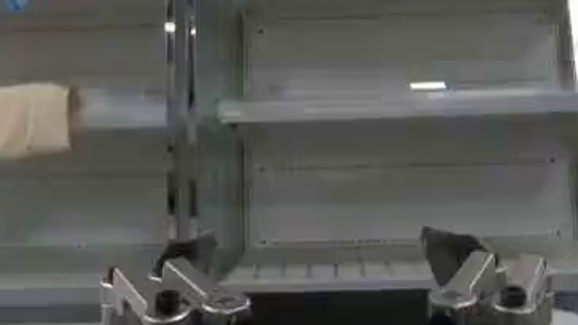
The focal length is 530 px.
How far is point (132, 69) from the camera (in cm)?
151.8
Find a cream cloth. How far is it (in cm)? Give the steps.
Pixel: (23, 110)
Opposite edges: (23, 85), (23, 156)
Size in the image = 156 - 85 = 71 px
True size ≈ 15.4 cm
Distance from the camera = focal length · true size / size in the image = 530 · 15.4 / 71 = 115.0 cm
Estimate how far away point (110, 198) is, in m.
1.467
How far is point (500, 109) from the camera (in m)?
1.089
